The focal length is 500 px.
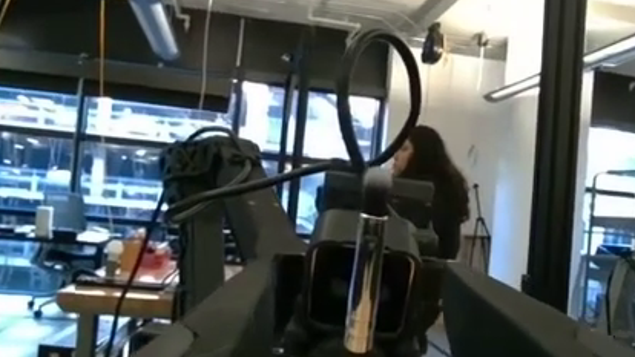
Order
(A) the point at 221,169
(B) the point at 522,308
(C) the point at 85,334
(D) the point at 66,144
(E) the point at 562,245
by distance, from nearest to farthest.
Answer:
(B) the point at 522,308 < (A) the point at 221,169 < (E) the point at 562,245 < (C) the point at 85,334 < (D) the point at 66,144

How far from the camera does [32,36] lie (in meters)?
4.369

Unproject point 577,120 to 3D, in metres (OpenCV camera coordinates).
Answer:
(0.280, -0.062, 0.531)

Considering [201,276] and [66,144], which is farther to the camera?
[66,144]

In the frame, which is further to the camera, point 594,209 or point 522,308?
point 594,209

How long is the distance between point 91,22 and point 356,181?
483.1 centimetres

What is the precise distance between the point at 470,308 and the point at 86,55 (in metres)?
4.917

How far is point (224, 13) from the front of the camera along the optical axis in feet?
15.240

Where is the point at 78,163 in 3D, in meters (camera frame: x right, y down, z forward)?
(-2.066, -0.130, 4.326)

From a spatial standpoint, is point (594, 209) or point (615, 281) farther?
point (594, 209)

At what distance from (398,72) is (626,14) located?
6.292 ft

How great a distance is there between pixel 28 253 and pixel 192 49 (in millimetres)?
2225

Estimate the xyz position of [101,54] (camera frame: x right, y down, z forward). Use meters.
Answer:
(-1.895, -1.090, 4.428)

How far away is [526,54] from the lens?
14.043 ft

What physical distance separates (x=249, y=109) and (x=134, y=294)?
3063mm

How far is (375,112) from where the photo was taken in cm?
475.8

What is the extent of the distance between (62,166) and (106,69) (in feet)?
3.041

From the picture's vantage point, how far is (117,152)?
437.4 centimetres

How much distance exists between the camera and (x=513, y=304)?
0.081 metres

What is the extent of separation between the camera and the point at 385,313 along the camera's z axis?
0.211 meters

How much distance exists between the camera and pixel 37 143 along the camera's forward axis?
14.096 ft

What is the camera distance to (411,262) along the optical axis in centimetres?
20.4

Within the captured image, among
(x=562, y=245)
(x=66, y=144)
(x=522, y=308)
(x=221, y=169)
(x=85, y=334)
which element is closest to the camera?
(x=522, y=308)
